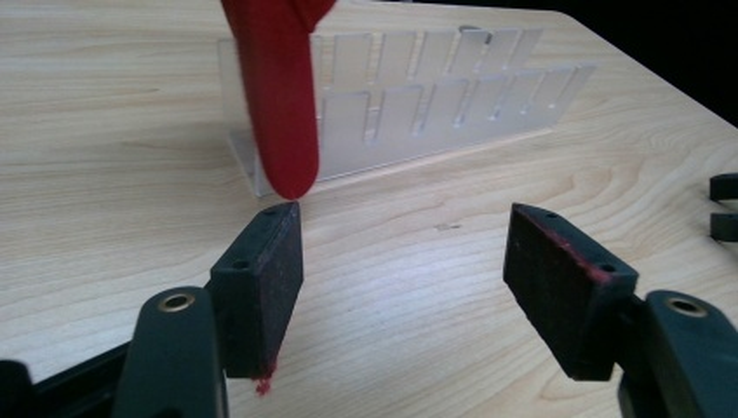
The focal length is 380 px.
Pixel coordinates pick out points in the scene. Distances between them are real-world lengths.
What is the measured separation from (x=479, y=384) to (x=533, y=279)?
0.399ft

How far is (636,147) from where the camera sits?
14.86 inches

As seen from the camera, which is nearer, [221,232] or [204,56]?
[221,232]

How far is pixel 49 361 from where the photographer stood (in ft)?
0.504

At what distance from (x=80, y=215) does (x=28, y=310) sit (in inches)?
2.15

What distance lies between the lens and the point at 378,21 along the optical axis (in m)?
0.439

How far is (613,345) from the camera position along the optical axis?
71 millimetres

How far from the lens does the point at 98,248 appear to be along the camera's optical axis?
18.9cm

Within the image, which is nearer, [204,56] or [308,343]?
[308,343]

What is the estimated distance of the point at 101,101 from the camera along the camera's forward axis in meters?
0.256

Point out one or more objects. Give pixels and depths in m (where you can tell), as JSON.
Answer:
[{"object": "clear rack", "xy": [436, 96]}, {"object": "red cloth", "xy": [279, 96], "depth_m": 0.121}]

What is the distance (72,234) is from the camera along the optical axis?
0.190m

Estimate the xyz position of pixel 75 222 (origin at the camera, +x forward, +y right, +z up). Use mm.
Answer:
(195, -155, -6)

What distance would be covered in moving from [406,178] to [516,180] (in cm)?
9.4

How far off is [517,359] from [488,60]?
0.861 ft

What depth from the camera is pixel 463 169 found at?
29.4 cm

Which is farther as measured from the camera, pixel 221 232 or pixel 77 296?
pixel 221 232

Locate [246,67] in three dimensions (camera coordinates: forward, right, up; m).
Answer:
(0.106, -0.035, 0.041)
